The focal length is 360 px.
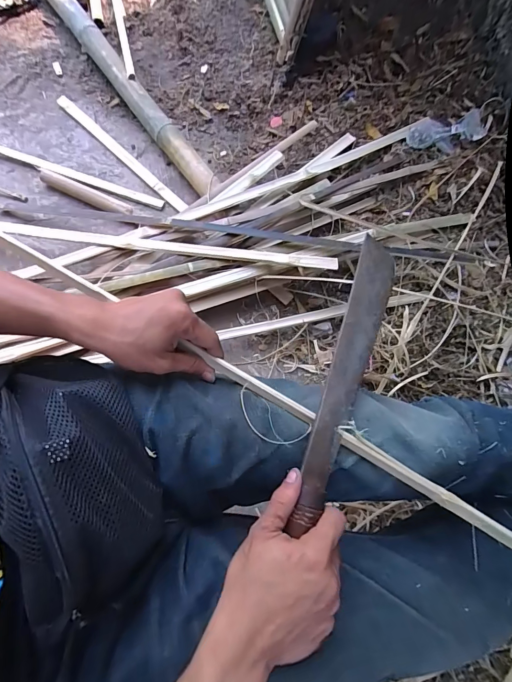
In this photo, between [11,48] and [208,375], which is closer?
[208,375]

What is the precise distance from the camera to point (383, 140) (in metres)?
0.835

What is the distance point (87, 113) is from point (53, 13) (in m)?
0.420

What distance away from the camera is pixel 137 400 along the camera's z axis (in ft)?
1.155

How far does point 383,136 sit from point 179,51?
0.658 meters

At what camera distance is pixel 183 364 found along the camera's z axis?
37.1cm

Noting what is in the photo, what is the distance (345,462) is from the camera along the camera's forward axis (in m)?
0.363

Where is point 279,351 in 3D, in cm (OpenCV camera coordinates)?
(4.9, 2.2, 76.2)

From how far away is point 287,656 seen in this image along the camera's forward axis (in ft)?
0.939

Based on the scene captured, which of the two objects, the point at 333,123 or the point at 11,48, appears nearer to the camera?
the point at 333,123

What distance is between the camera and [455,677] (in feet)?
1.892

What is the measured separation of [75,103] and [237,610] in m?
1.218

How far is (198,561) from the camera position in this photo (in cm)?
35.9

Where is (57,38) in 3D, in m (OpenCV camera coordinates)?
(-0.596, -0.910, 1.073)

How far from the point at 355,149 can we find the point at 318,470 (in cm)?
77.9

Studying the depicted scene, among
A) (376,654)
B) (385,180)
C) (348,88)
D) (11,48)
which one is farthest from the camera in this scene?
(11,48)

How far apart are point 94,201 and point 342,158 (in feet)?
1.956

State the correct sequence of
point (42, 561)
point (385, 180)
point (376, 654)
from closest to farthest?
point (42, 561)
point (376, 654)
point (385, 180)

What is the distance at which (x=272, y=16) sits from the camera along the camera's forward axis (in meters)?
0.974

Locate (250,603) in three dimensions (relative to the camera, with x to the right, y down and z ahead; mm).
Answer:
(-5, 207, 281)

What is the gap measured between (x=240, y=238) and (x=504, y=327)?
0.568 metres

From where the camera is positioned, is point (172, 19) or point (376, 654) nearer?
point (376, 654)

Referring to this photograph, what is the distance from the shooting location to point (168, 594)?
0.335 meters
